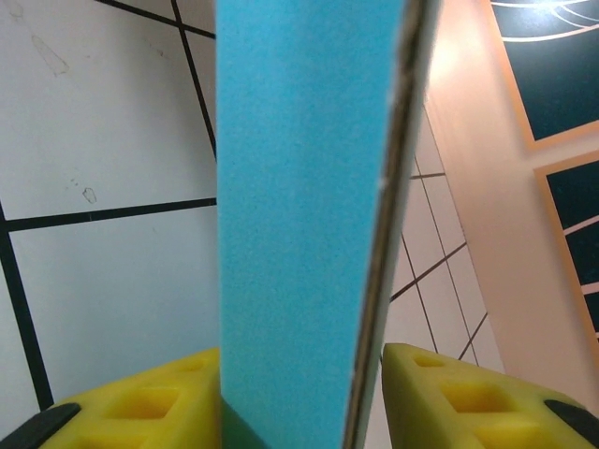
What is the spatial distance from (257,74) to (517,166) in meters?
0.500

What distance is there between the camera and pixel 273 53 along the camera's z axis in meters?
0.046

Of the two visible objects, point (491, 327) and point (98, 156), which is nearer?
point (98, 156)

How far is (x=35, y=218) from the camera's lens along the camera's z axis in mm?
127

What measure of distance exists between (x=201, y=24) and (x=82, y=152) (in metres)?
0.116

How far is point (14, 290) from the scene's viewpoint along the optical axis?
0.384 ft

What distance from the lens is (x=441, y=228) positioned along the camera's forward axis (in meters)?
0.442

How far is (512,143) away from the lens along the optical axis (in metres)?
0.459

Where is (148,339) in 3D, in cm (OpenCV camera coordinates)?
(-6.0, 4.4, 14.6)

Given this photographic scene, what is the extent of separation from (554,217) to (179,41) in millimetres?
457

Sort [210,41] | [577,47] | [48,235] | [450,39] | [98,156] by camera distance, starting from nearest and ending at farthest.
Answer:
[48,235], [98,156], [210,41], [577,47], [450,39]

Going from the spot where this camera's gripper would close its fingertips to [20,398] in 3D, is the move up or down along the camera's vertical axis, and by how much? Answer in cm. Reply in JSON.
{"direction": "down", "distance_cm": 1.8}

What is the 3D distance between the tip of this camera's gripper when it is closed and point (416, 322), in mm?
264

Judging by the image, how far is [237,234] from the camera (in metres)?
0.056

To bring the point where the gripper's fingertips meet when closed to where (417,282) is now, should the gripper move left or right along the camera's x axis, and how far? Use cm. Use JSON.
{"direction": "right", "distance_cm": 11.2}

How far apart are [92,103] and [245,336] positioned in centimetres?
13.8

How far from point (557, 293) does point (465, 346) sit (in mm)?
148

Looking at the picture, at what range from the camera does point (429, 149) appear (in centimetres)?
48.2

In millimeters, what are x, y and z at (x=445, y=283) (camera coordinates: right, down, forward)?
(162, 62, 409)

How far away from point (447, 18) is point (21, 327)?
0.555 metres

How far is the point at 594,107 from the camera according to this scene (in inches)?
16.08

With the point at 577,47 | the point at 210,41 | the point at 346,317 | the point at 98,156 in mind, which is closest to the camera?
the point at 346,317

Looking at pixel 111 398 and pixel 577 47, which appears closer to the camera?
pixel 111 398

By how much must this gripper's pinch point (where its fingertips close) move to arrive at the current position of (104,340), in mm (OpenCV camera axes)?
(-73, 7, 41)

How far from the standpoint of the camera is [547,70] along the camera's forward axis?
42.9cm

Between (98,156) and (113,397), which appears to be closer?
(113,397)

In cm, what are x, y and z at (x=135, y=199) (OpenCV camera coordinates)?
(-7.0, -1.2, 15.6)
